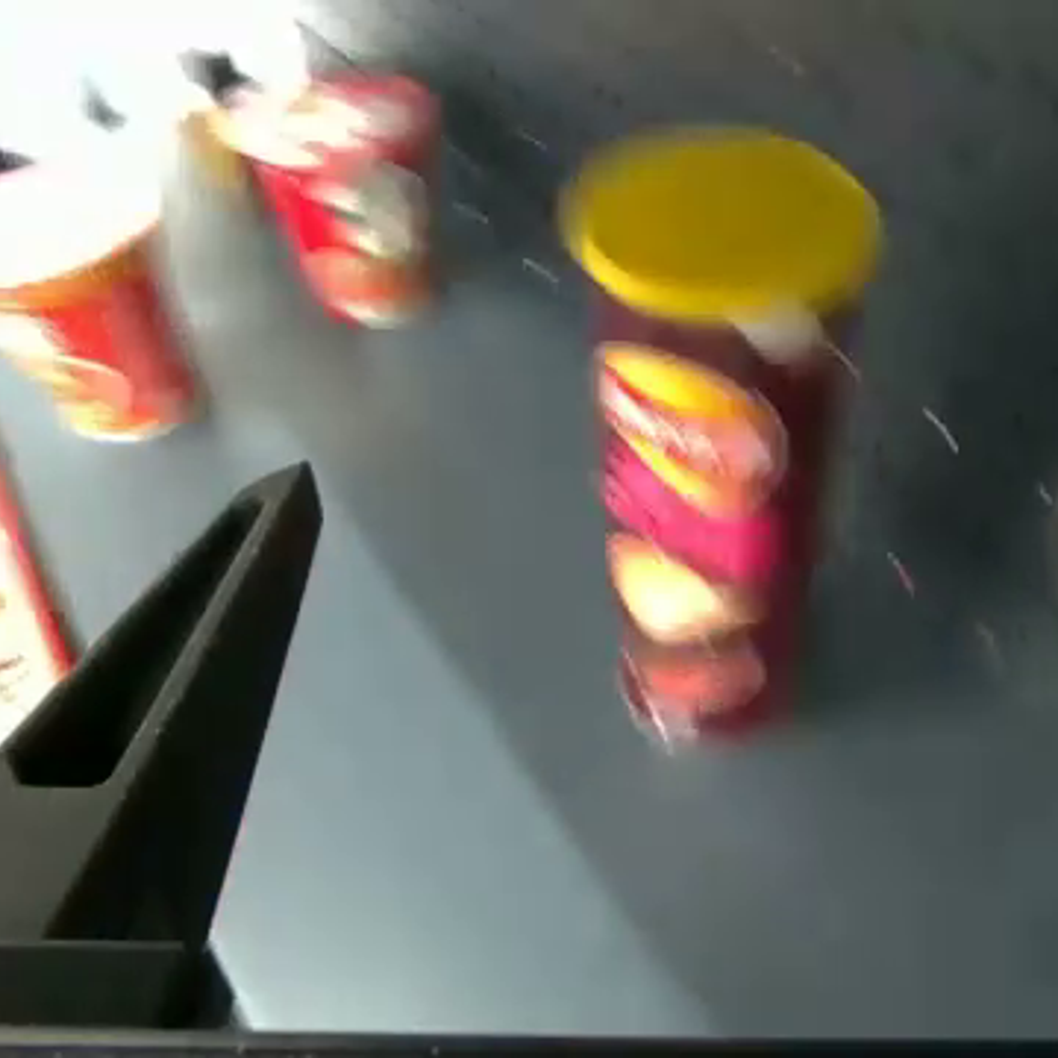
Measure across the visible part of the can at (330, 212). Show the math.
Real size ≈ 12.3 cm
Endpoints: (330, 77), (330, 310)
Apparent size = 310 - 77 = 233 px
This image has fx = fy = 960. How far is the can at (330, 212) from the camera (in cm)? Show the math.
Distance = focal length × real size / apparent size = 960 × 12.3 / 233 = 50.7 cm
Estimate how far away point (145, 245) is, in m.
0.429
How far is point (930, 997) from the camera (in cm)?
31.1
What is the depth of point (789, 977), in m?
0.316
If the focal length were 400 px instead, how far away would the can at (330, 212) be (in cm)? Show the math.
Distance = focal length × real size / apparent size = 400 × 12.3 / 233 = 21.1 cm
